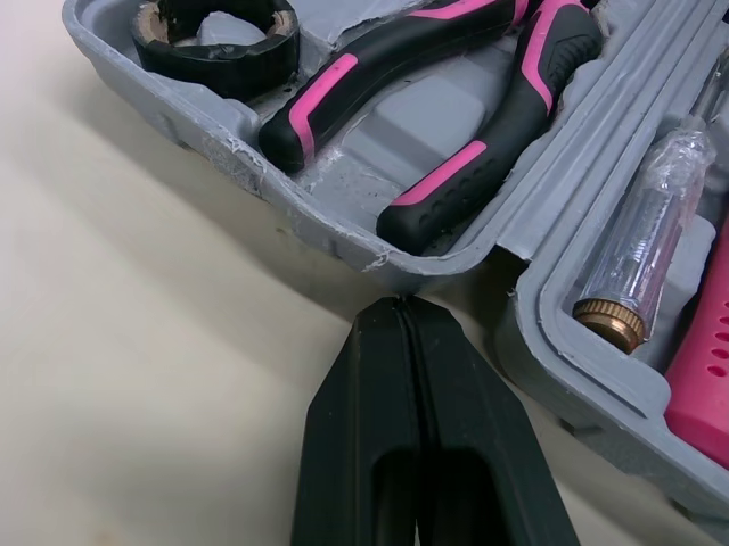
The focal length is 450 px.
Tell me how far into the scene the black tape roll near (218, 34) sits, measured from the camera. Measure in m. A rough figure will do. Depth: 0.11 metres.
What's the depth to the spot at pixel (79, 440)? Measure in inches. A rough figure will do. 3 inches from the camera.
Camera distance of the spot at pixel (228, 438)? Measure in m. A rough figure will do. Roughly 0.09 metres from the viewpoint.
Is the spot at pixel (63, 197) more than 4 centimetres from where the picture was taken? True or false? True
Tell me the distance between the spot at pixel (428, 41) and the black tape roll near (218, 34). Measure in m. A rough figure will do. approx 0.06 metres
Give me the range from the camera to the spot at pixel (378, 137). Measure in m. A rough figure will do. About 0.11 metres from the camera.
